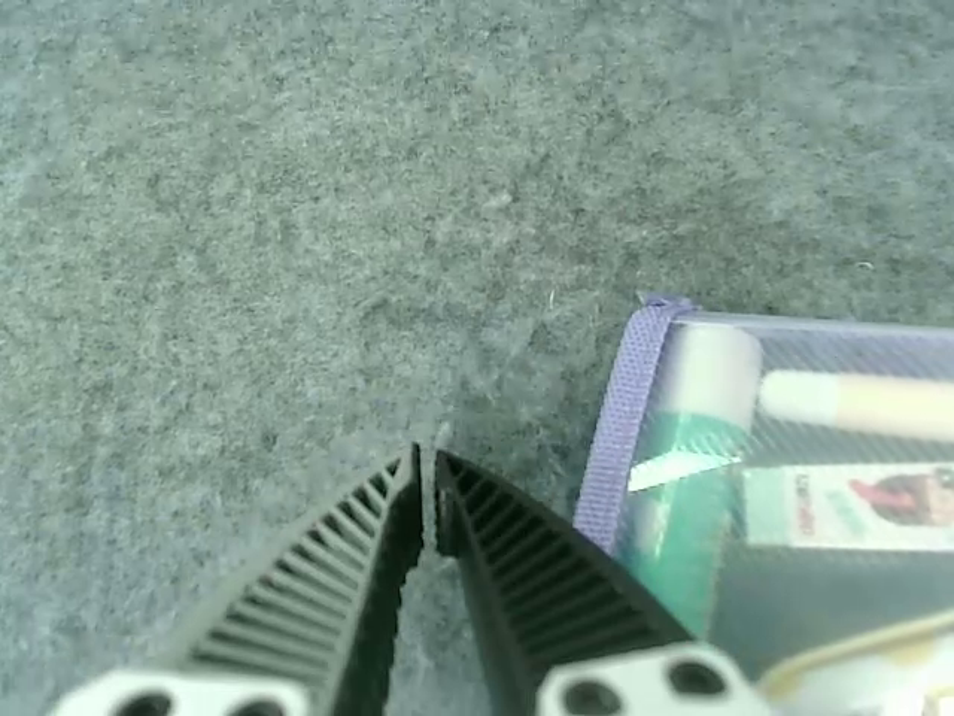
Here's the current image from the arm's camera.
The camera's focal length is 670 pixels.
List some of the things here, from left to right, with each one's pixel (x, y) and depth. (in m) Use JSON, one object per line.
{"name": "green and white tube", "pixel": [698, 425], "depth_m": 0.153}
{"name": "purple mesh pouch", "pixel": [920, 586], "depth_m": 0.129}

